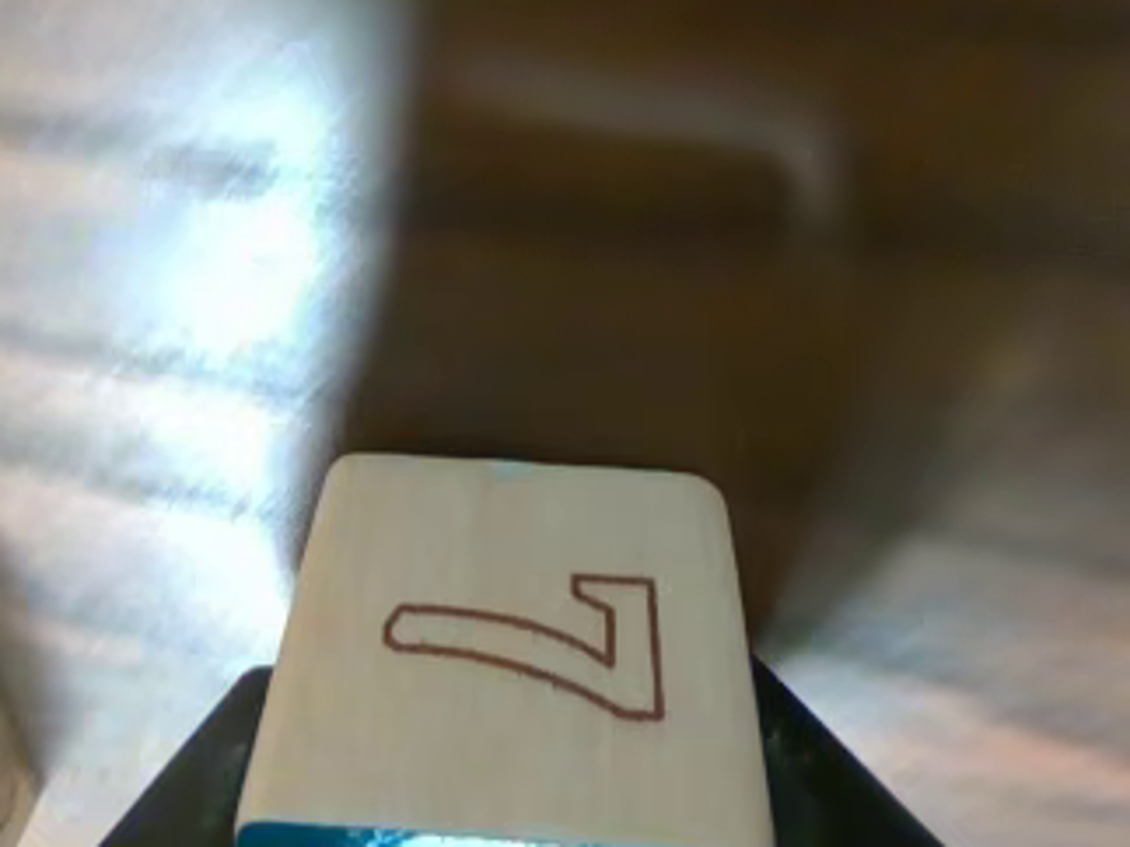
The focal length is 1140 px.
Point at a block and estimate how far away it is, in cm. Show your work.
Pixel: (502, 789)
Edges: (267, 708), (753, 708)
Apparent span = 753 - 267 = 486 px
Physical span: about 3.0 cm
Distance = focal length * physical span / apparent span = 1140 * 3.0 / 486 = 7.0 cm
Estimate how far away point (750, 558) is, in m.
0.090
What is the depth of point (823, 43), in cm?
6.6
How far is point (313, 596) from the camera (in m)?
0.076
